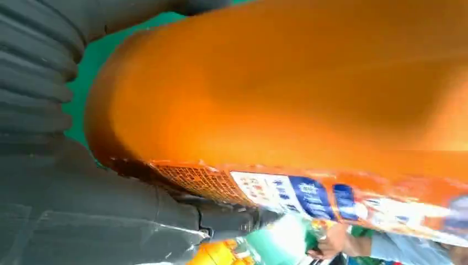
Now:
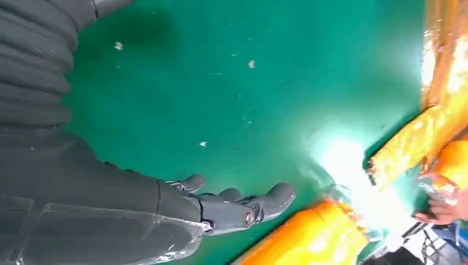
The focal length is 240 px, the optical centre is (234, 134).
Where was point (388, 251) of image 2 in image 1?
out of view
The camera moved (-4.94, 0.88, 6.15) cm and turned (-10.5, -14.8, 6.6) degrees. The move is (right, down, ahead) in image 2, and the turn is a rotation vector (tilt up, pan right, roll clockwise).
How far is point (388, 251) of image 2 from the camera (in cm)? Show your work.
In image 1: out of view, so can't triangulate
Depth ≈ 74.8 cm
